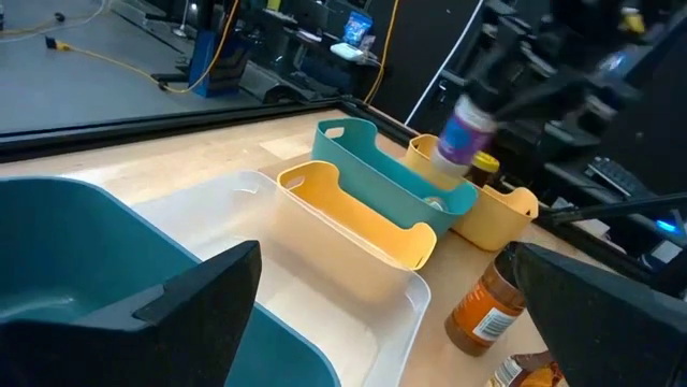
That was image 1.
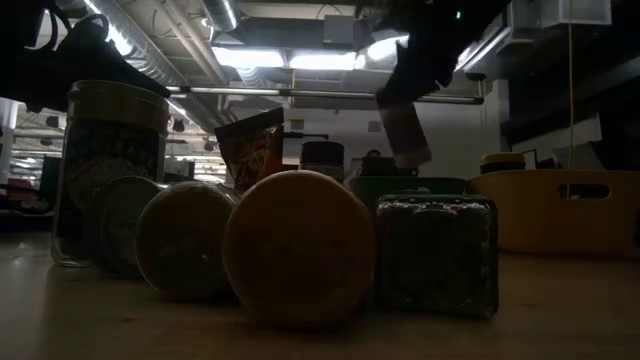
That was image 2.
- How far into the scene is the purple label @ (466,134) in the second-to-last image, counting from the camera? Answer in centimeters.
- 35.6 cm
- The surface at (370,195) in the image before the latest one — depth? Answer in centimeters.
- 39.1 cm
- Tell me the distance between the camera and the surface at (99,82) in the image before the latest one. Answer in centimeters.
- 226.2 cm
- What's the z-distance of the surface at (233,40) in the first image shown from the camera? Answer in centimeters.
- 273.7 cm
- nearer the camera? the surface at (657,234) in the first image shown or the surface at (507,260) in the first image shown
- The surface at (507,260) in the first image shown
